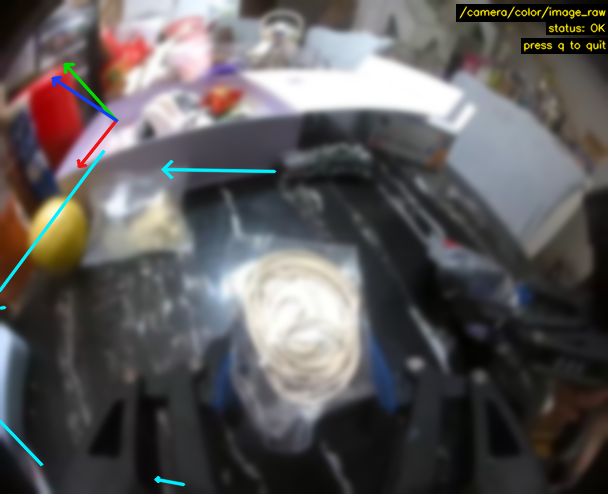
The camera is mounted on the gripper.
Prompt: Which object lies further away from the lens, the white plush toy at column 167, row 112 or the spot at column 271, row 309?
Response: the white plush toy at column 167, row 112

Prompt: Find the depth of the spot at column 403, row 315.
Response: around 14.3 cm

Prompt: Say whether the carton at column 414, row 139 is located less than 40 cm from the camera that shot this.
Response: yes

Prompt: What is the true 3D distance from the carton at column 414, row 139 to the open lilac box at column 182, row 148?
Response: around 27.3 cm

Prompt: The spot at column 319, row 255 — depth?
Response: around 14.1 cm

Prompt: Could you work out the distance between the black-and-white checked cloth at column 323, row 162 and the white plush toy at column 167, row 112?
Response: around 18.0 cm

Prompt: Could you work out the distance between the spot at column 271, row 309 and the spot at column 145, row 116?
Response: around 23.2 cm

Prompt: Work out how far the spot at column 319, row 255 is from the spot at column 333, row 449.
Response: around 11.3 cm

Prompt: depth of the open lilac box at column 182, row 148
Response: around 15.0 cm

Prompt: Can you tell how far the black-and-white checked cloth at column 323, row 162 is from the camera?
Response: around 20.2 cm

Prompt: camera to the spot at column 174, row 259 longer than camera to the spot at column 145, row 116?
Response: no

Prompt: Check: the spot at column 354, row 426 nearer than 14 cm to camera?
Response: yes

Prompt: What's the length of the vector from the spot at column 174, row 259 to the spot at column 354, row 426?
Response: around 15.2 cm

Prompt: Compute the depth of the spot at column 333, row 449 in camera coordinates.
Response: around 9.0 cm

